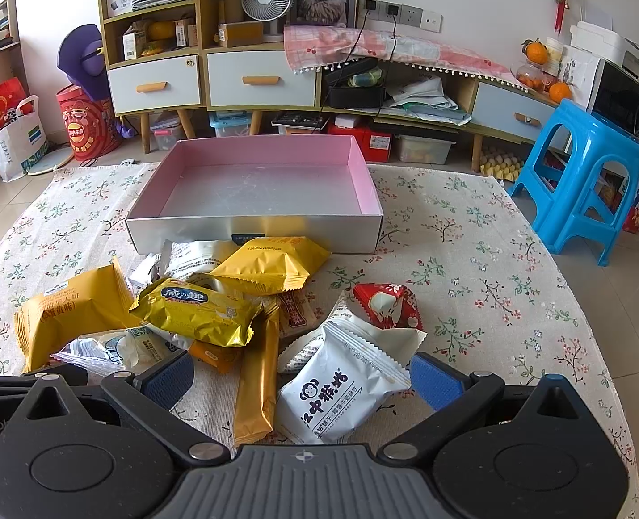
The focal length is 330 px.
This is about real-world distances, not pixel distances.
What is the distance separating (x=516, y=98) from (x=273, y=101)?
2.855 ft

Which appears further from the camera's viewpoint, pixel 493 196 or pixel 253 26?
pixel 253 26

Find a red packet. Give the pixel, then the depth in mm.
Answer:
(386, 307), 242 mm

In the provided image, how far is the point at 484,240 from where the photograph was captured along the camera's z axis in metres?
0.373

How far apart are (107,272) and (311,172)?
0.303 metres

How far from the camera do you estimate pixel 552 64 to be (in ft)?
3.167

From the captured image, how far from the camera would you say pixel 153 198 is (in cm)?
34.8

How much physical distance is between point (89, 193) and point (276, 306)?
1.256 ft

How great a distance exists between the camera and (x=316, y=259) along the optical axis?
0.289m

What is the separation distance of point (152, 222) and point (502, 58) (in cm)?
145.6

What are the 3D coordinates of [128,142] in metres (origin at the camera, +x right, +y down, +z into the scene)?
(-0.844, -0.535, 1.246)

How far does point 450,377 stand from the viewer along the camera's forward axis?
99 millimetres

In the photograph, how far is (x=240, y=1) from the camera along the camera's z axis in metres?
0.871

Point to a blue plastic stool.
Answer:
(586, 178)

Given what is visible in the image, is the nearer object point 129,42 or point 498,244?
point 498,244

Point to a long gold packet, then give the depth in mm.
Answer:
[258,383], 198 mm

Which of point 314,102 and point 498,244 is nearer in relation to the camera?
point 498,244

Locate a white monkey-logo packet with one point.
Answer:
(335, 392)

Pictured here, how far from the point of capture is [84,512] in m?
0.029

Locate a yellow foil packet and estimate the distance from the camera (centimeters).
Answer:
(196,311), 20.2 centimeters

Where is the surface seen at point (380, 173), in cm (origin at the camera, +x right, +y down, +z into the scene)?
(8.9, -12.3, 46.3)

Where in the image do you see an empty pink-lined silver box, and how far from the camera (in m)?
(255, 227), 0.303 m

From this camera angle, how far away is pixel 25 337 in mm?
175
